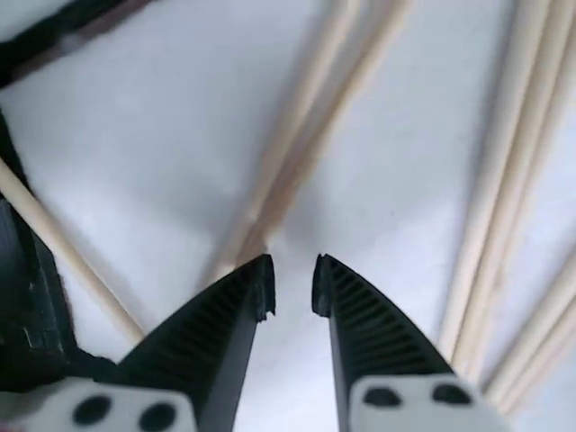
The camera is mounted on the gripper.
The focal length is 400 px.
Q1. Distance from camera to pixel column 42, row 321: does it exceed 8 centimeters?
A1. yes

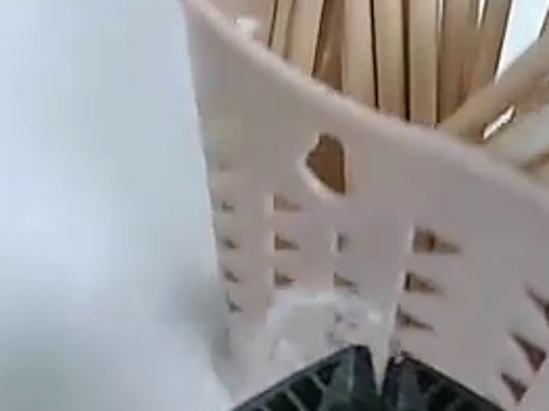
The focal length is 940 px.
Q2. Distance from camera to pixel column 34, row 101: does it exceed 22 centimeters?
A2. yes

